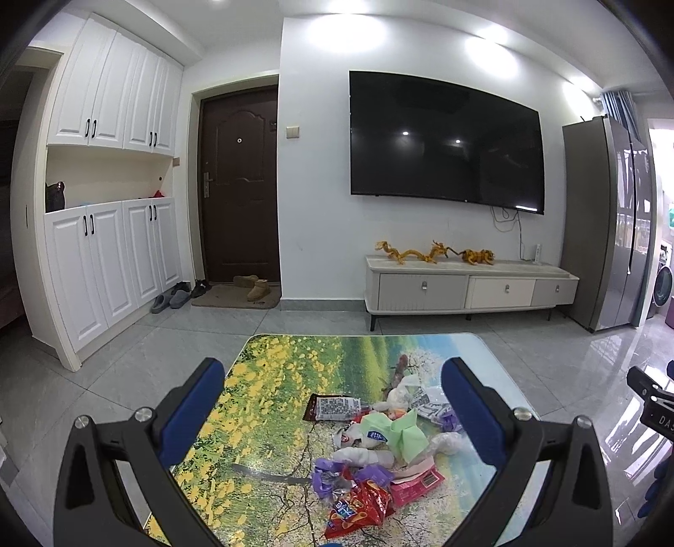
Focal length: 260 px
1. So how far away from us is the point at (314,164) in this picture in centimeters? Reply in plain English.
The photo places the point at (314,164) at a depth of 156 cm.
2. So how far away from us is the point at (221,187) in this picture in centimeters? Reply in plain English.
The photo places the point at (221,187) at a depth of 220 cm.
3. So how far away from us is the point at (279,126) in this picture in centimeters? Reply in plain English.
The photo places the point at (279,126) at a depth of 149 cm.
4. So how far away from us is the point at (280,181) in this picture in centimeters? Reply in plain English.
The photo places the point at (280,181) at a depth of 161 cm.
5. So how far away from us is the point at (244,128) in this picture in centimeters? Reply in plain English.
The photo places the point at (244,128) at a depth of 202 cm.
